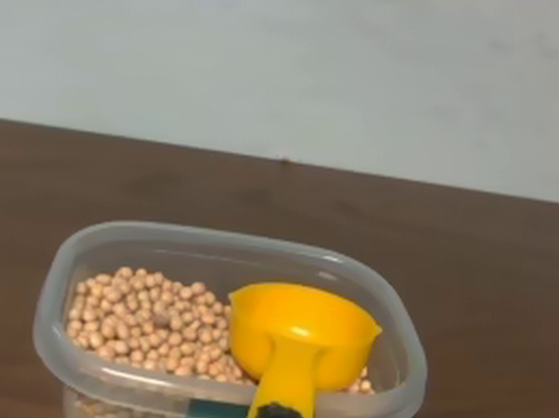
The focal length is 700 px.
* **estimated depth of the spot at pixel (x=290, y=307):** 0.319 m.
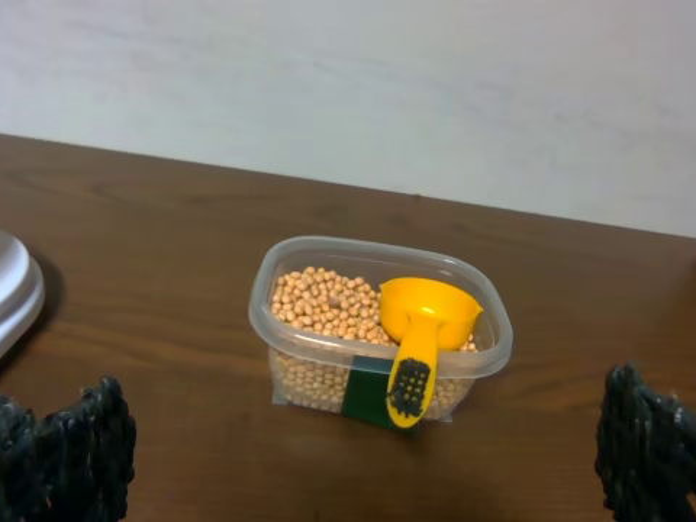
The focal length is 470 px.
* **estimated depth of the spot at pixel (x=355, y=260):** 0.343 m.
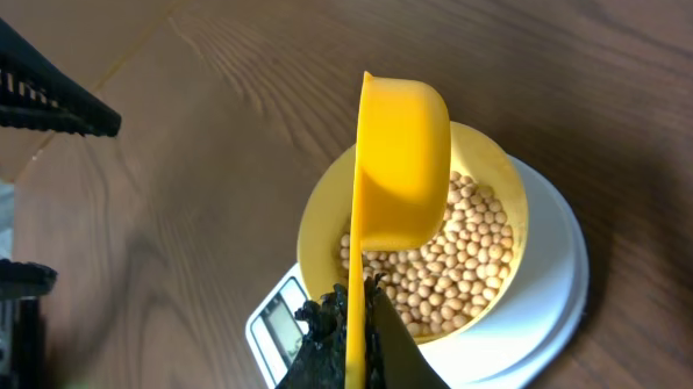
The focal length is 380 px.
* **estimated depth of the spot at pixel (x=388, y=120):** 0.110 m.
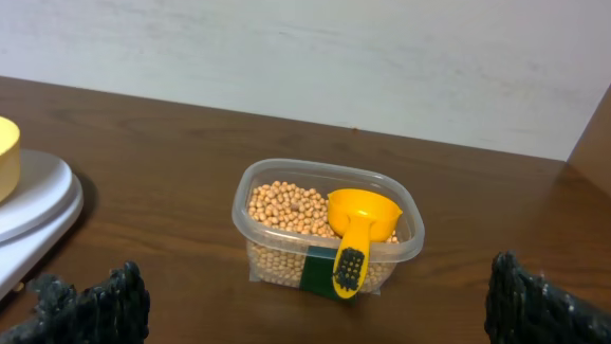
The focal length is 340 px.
* **estimated depth of the spot at pixel (x=499, y=119):** 0.636 m.
